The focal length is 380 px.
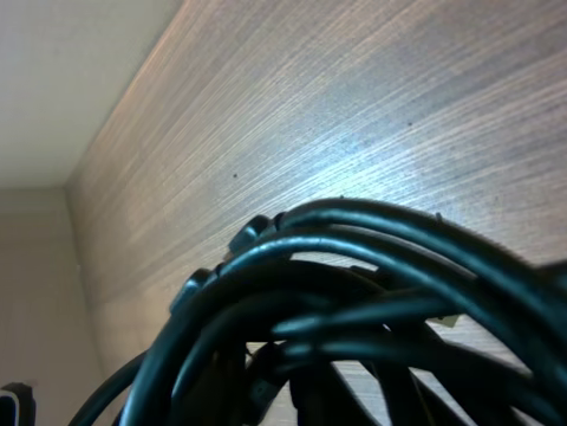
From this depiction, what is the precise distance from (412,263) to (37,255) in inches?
34.24

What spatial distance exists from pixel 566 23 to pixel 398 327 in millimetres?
180

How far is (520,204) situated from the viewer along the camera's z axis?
0.647 feet

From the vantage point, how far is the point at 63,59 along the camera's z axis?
17.37 inches

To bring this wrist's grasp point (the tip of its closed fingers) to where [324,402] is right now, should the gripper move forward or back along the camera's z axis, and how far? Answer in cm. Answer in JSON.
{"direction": "back", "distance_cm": 3.1}

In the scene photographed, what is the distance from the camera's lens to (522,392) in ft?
0.221

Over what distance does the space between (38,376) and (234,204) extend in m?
0.627

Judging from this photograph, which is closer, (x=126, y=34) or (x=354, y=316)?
(x=354, y=316)

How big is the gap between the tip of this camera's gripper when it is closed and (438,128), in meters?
0.179

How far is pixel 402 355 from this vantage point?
0.247 feet

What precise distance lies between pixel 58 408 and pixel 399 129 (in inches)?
32.14

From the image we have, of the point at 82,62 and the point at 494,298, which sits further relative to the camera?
the point at 82,62

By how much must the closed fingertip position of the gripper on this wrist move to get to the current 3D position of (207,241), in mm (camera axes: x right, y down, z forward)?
(-81, -3, 325)

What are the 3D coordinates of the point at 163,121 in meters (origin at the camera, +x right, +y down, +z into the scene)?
(-0.146, -0.112, 0.461)

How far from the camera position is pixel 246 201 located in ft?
1.188

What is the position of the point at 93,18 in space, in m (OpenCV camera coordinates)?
(-0.199, -0.204, 0.392)

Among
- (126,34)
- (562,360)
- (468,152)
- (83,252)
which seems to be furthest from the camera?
(83,252)

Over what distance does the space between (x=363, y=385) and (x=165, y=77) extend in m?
0.382

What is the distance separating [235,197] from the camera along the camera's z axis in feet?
1.222

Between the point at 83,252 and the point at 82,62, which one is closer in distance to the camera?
the point at 82,62

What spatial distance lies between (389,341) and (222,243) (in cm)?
33.3

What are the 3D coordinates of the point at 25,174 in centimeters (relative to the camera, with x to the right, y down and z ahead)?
(-49.7, -7.4, 71.7)

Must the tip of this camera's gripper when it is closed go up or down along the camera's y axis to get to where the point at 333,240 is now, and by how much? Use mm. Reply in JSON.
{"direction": "up", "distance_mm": 28}

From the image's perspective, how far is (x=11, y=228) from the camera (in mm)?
746

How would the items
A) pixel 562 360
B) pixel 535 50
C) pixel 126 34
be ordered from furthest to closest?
pixel 126 34 → pixel 535 50 → pixel 562 360

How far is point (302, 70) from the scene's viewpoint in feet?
0.958

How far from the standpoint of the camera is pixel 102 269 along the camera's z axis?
698 millimetres
